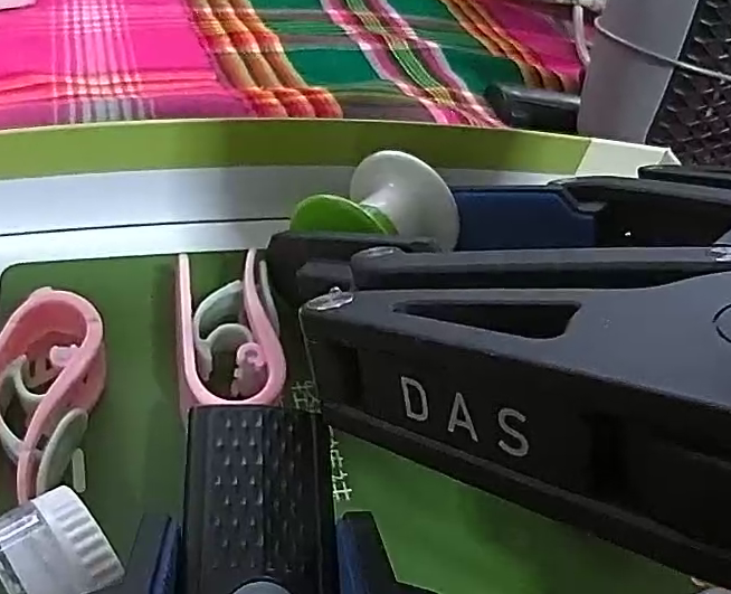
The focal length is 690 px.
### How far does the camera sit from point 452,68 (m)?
Around 0.297 meters

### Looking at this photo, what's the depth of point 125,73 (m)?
Around 0.240 meters

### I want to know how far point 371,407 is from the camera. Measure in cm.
Around 9.2 centimeters

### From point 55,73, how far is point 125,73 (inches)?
Around 1.1 inches

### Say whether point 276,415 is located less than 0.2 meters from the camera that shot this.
Yep

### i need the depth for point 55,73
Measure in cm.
Around 23.1 centimeters

